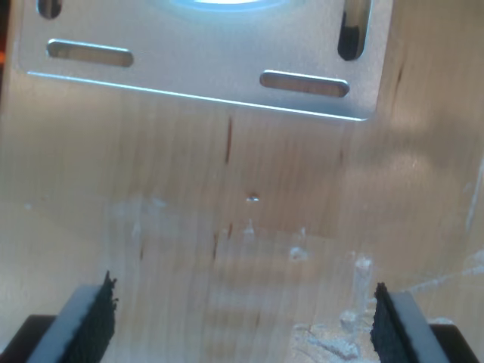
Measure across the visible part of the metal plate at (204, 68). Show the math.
Physical span ≈ 12.9 cm
Opposite edges: (17, 60), (383, 60)
Span in the image = 383 − 17 = 366 px
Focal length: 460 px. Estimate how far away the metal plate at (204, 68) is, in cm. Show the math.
Distance from the camera = focal length × physical span / span in the image = 460 × 12.9 / 366 = 16.2 cm
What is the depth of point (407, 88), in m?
0.166
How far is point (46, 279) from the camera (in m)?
0.179
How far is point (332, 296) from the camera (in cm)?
17.5
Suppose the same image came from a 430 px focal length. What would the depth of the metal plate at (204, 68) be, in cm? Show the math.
Distance from the camera = focal length × physical span / span in the image = 430 × 12.9 / 366 = 15.2 cm
